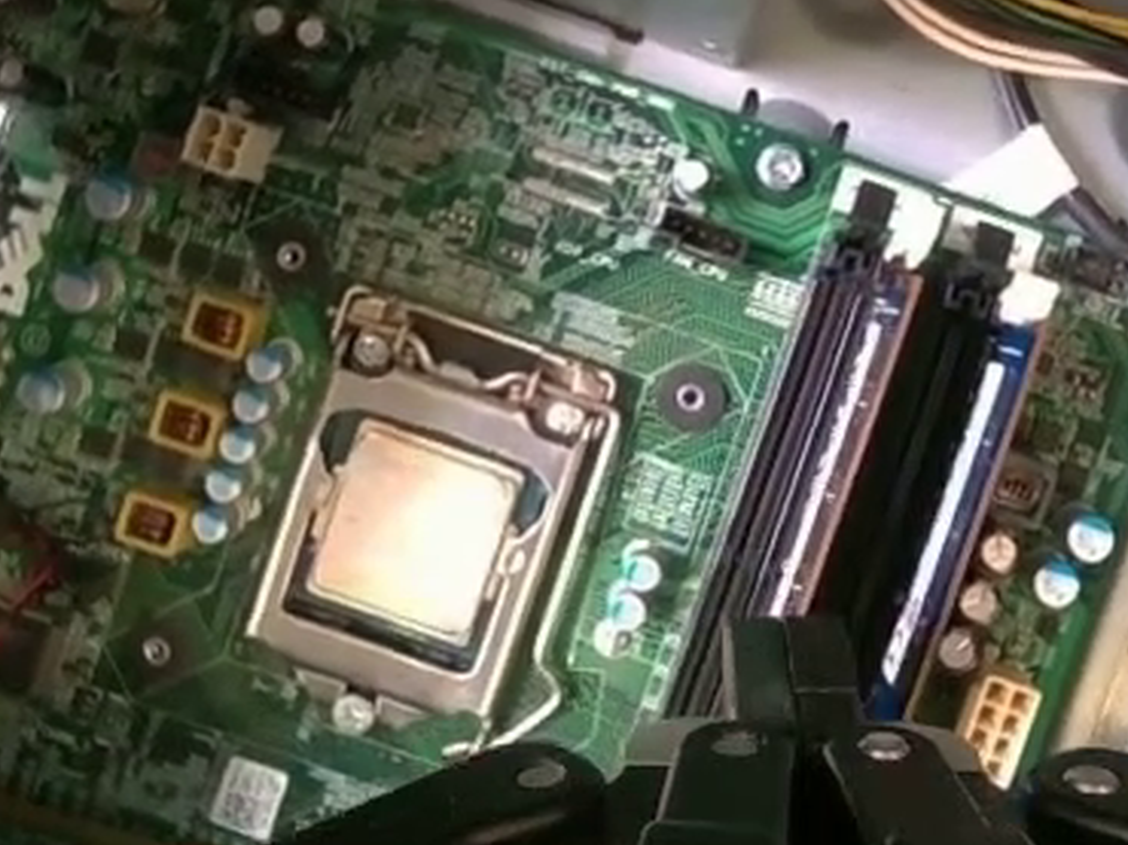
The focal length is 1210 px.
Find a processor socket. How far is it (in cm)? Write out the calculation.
Position in the image: (446, 492)
Edge pixels: (384, 698), (491, 332)
Apparent size = sqrt((491 - 384)**2 + (698 - 332)**2) = 381 px
Real size ~ 6.7 cm
Depth = focal length * real size / apparent size = 1210 * 6.7 / 381 = 21.3 cm
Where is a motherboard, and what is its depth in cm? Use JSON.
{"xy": [364, 373], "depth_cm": 21.2}
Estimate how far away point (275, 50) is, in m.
0.213
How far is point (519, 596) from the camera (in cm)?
21.0
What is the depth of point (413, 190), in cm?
21.4
